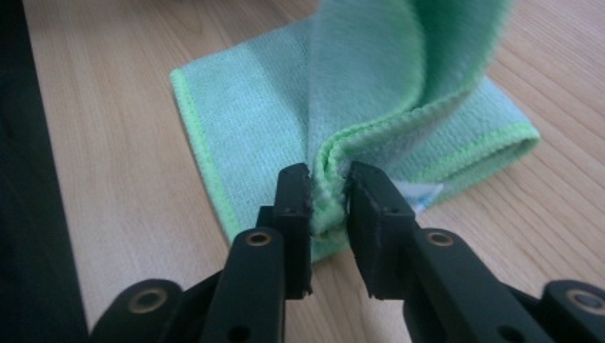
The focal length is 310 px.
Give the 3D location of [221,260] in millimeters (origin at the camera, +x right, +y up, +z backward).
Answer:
(-33, -37, -127)

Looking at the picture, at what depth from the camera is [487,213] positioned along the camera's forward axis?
12.4cm

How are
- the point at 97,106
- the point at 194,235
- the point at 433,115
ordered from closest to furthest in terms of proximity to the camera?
the point at 433,115 → the point at 194,235 → the point at 97,106

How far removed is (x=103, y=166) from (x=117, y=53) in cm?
8.3

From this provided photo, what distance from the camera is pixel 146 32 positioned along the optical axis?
200 mm

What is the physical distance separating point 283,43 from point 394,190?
0.13 meters

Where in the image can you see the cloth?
[371, 79]

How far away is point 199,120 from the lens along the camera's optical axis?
0.16 metres

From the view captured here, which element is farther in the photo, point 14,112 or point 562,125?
point 14,112

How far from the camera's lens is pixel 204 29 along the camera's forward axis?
19.6cm

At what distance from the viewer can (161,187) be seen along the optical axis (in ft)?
0.48

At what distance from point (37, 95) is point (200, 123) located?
4.36 inches

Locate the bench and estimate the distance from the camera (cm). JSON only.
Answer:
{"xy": [114, 172], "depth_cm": 15.2}

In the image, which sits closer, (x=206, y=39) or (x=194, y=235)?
(x=194, y=235)

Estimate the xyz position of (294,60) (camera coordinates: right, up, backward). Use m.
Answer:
(-0.004, 0.060, -0.168)

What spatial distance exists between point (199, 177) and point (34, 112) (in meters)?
0.12

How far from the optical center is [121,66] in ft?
0.61

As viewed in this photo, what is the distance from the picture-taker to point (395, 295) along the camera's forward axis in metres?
0.07

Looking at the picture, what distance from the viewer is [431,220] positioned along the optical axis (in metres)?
0.12
